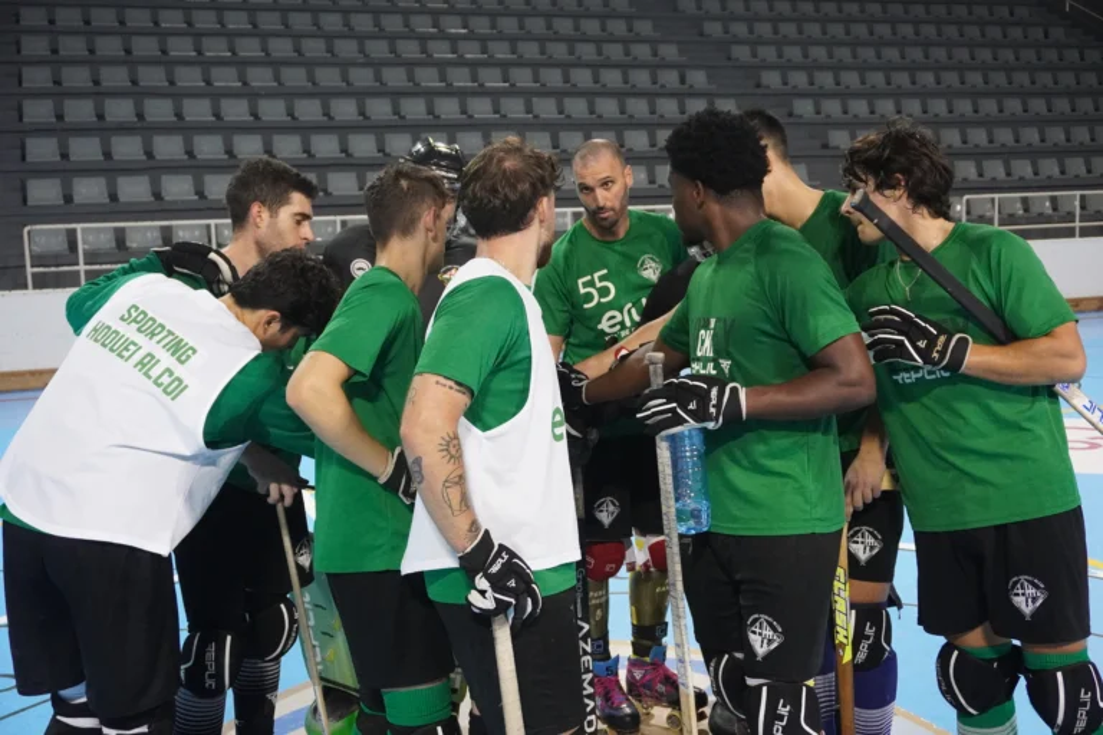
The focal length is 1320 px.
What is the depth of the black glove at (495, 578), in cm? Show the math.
Endpoints: (462, 554), (535, 617)
Physical size ~ 17.9 cm
Apparent size = sqrt((535 - 462)**2 + (617 - 554)**2) = 96 px
Depth = focal length * physical size / apparent size = 1320 * 17.9 / 96 = 246.1 cm
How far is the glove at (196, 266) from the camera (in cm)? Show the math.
Endpoints: (154, 249), (233, 283)
Physical size ~ 19.7 cm
Apparent size = sqrt((233 - 154)**2 + (283 - 249)**2) = 86 px
Depth = focal length * physical size / apparent size = 1320 * 19.7 / 86 = 302.4 cm
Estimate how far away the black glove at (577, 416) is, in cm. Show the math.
Endpoints: (567, 362), (582, 466)
Physical size ~ 24.3 cm
Apparent size = sqrt((582 - 567)**2 + (466 - 362)**2) = 105 px
Depth = focal length * physical size / apparent size = 1320 * 24.3 / 105 = 305.5 cm
